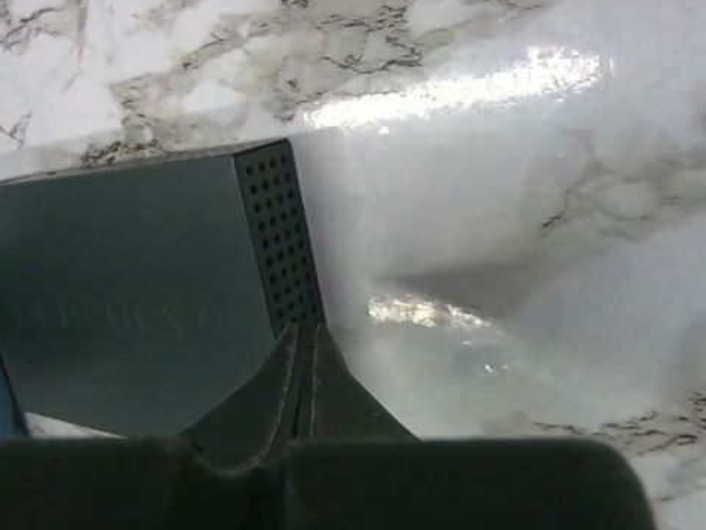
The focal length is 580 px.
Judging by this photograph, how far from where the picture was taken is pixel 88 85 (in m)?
0.199

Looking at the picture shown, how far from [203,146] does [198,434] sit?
12.1 cm

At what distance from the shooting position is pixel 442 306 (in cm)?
15.8

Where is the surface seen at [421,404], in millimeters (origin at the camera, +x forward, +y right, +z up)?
(173, 20, -41)

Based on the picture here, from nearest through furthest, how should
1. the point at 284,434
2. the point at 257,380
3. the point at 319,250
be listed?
the point at 284,434 < the point at 257,380 < the point at 319,250

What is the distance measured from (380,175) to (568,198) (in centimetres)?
4.8

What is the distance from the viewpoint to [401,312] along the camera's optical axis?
0.544 ft

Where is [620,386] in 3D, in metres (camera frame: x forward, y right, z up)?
(0.142, 0.064, -0.029)

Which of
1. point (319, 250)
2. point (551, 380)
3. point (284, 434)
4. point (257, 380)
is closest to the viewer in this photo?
point (284, 434)

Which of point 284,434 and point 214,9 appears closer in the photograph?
point 284,434

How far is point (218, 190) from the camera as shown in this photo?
0.151 m

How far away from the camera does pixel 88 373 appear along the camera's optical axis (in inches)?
8.35

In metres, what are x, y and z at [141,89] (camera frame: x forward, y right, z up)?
(0.187, -0.069, 0.057)

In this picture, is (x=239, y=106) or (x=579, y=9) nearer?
(x=579, y=9)

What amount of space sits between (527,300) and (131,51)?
0.144 meters

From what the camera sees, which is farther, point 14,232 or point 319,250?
point 14,232

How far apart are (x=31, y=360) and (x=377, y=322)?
15.1 centimetres

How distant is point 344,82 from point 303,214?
40mm

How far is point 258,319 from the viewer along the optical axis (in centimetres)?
15.8

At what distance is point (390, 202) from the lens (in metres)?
0.156

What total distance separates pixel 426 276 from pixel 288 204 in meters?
0.043

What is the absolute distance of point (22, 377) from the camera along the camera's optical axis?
23.9cm

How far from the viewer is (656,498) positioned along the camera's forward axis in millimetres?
147
